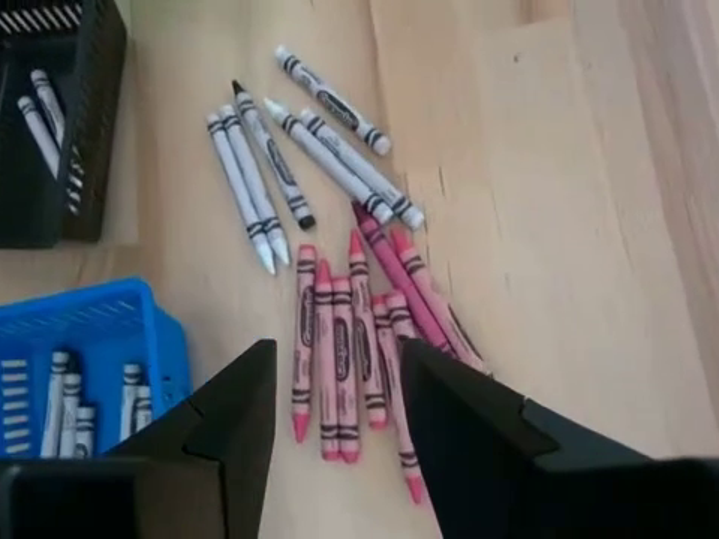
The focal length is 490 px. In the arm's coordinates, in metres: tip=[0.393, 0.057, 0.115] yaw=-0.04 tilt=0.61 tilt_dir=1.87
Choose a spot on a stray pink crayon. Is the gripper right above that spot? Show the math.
Stray pink crayon: at (366, 336)
Where the gripper would land: (378, 365)
Gap right in the picture ≈ -0.005 m
Gap up in the picture ≈ 0.014 m
Picture right, in the arm's axes = (cos(yaw), sin(yaw)) = (cos(-0.04), sin(-0.04)) = (0.999, -0.040)
Picture up, in the arm's axes = (-sin(yaw), cos(yaw)) = (0.040, 0.999)
Move = gap right × picture right + gap up × picture up = -0.005 × (0.999, -0.040) + 0.014 × (0.040, 0.999) = (-0.004, 0.014) m
Goal = tip + move = (0.393, 0.057) + (-0.004, 0.014) = (0.389, 0.071) m
Distance to move = √((-0.004)² + 0.014²) = 0.015 m
Lined up (within 0.02 m)? 0.015 < 0.02, so yes
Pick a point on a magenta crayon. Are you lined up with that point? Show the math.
Magenta crayon: at (349, 434)
Where the gripper would land: (378, 365)
Gap right in the picture ≈ -0.014 m
Gap up in the picture ≈ -0.030 m
Picture right, in the arm's axes = (cos(yaw), sin(yaw)) = (cos(-0.04), sin(-0.04)) = (0.999, -0.040)
Picture up, in the arm's axes = (-sin(yaw), cos(yaw)) = (0.040, 0.999)
Move = gap right × picture right + gap up × picture up = -0.014 × (0.999, -0.040) + (-0.030) × (0.040, 0.999) = (-0.015, -0.029) m
Goal = tip + move = (0.393, 0.057) + (-0.015, -0.029) = (0.378, 0.028) m
Distance to move = √((-0.015)² + (-0.029)²) = 0.033 m
Lined up (within 0.02 m)? 0.033 ≥ 0.02, so no
